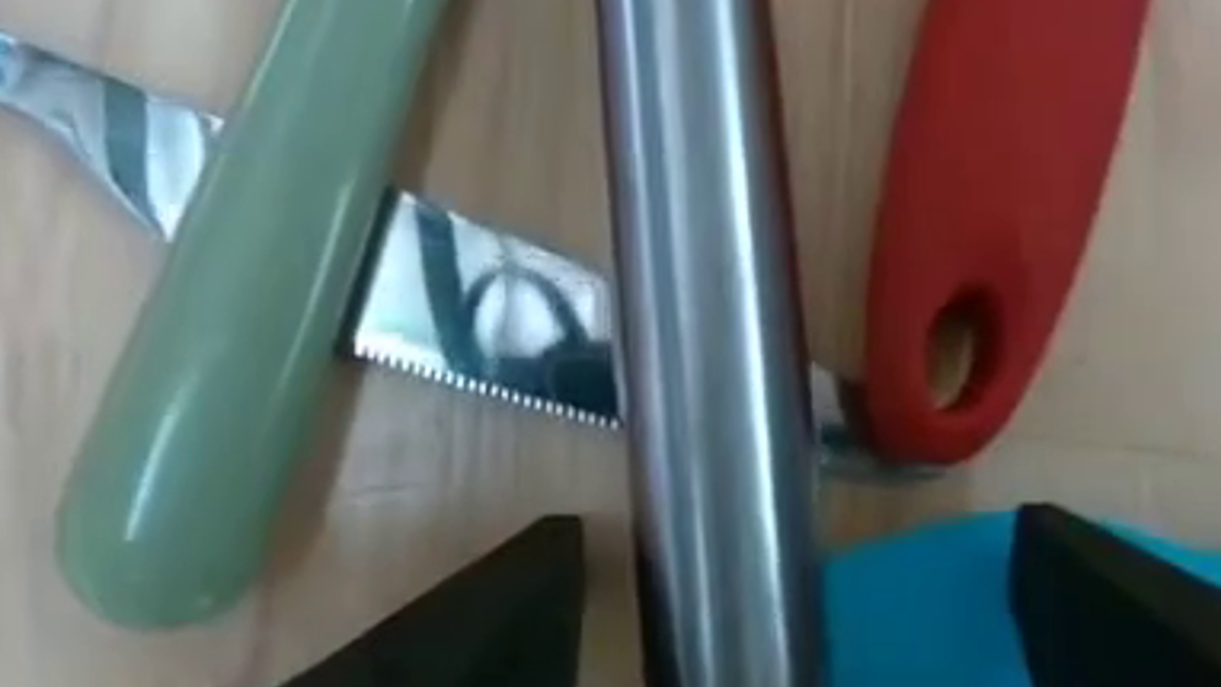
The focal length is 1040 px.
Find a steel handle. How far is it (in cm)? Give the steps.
Pixel: (692, 276)
Opposite edges: (620, 376), (806, 365)
Apparent span = √((806 - 620)² + (376 - 365)²) = 186 px
Real span ≈ 1.7 cm
Depth = focal length × real span / apparent span = 1040 × 1.7 / 186 = 9.5 cm
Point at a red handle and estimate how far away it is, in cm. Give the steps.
Pixel: (1014, 113)
Opposite edges: (907, 95), (1114, 148)
Apparent span = √((1114 - 907)² + (148 - 95)²) = 214 px
Real span ≈ 2.2 cm
Depth = focal length × real span / apparent span = 1040 × 2.2 / 214 = 10.7 cm
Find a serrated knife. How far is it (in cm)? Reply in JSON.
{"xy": [458, 321], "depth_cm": 10.9}
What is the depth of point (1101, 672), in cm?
8.7
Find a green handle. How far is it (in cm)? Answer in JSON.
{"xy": [295, 247], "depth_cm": 10.5}
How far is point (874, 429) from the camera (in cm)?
10.8
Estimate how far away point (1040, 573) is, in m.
0.099
